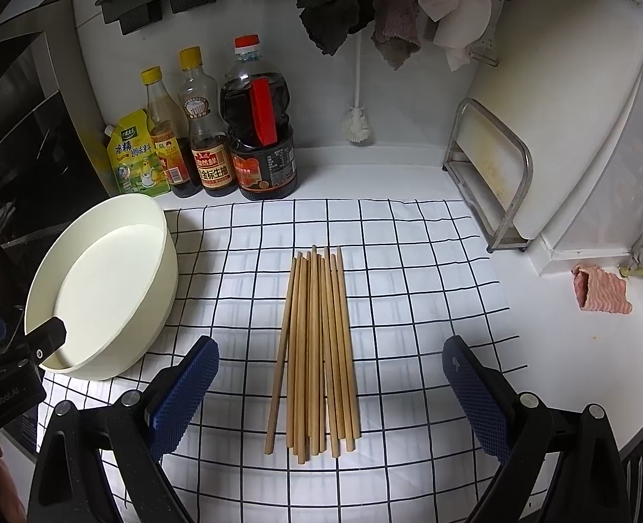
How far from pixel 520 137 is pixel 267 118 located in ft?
1.077

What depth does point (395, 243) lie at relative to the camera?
0.368 m

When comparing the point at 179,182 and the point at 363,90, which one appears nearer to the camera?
the point at 363,90

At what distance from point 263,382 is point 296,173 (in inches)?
13.17

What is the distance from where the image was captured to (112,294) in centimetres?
30.6

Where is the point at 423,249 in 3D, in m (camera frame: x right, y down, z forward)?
(0.138, -0.016, 0.358)

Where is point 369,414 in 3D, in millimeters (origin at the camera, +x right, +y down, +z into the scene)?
(47, 151, 243)

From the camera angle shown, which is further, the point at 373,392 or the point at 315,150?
the point at 315,150

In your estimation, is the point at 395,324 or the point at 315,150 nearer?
the point at 395,324

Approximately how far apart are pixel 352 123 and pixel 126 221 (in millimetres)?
414

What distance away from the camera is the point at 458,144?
0.427 m

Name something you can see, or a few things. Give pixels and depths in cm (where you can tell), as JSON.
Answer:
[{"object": "black grid", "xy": [397, 286], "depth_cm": 33.1}, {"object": "basin", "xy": [168, 249], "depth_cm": 29.1}, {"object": "pink rag", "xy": [601, 288]}, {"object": "cutting board", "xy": [501, 172], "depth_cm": 32.1}]

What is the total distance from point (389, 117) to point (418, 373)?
0.403 meters

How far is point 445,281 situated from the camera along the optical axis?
0.327 m

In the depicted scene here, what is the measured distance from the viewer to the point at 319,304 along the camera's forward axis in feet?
1.044

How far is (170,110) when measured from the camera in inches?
13.45

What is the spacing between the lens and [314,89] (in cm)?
38.7

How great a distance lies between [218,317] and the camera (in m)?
0.313
